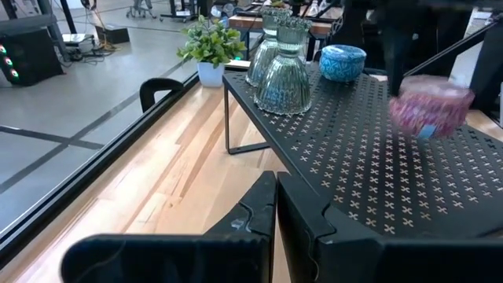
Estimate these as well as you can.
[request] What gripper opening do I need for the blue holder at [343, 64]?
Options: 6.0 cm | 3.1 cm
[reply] 6.0 cm
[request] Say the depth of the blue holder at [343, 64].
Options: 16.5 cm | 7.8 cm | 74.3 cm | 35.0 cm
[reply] 35.0 cm
